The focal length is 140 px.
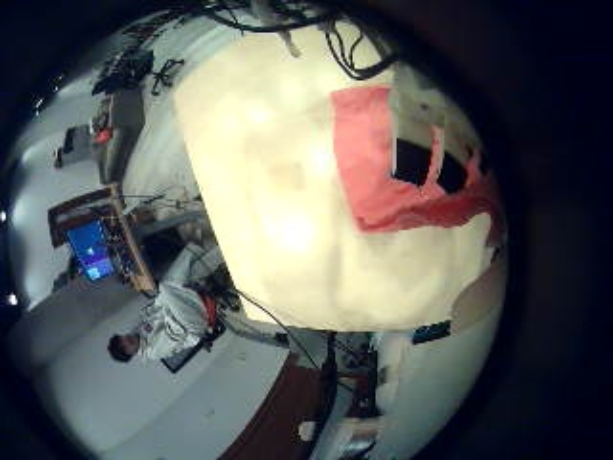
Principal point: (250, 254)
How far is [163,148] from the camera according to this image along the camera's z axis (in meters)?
1.395

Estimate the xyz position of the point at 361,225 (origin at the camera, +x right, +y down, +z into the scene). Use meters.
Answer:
(0.137, -0.037, 0.148)

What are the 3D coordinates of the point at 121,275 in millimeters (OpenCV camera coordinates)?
(-1637, 255, 1421)

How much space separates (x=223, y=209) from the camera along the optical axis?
32.8cm

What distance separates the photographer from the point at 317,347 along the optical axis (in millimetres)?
568

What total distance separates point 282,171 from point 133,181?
11.269 ft

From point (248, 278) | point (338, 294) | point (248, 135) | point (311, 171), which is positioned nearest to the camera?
point (311, 171)

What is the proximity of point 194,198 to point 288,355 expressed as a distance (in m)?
1.858

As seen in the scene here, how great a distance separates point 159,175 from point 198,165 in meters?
1.949

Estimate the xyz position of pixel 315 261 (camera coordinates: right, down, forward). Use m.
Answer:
(0.124, 0.013, 0.261)

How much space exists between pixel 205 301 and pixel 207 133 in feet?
3.535

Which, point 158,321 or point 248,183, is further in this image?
point 158,321

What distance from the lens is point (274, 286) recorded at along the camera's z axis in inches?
13.33

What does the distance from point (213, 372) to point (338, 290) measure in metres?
1.942

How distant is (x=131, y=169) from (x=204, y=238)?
265.7 centimetres

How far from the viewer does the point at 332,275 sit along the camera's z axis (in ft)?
0.825

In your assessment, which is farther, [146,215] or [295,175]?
[146,215]

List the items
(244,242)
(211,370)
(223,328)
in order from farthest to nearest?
(211,370), (223,328), (244,242)

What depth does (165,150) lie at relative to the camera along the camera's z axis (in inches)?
54.83

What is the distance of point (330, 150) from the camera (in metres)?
0.170

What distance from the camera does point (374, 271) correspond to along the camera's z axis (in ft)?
0.667

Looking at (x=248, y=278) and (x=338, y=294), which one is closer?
(x=338, y=294)

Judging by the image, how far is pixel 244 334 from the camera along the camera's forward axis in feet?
6.297
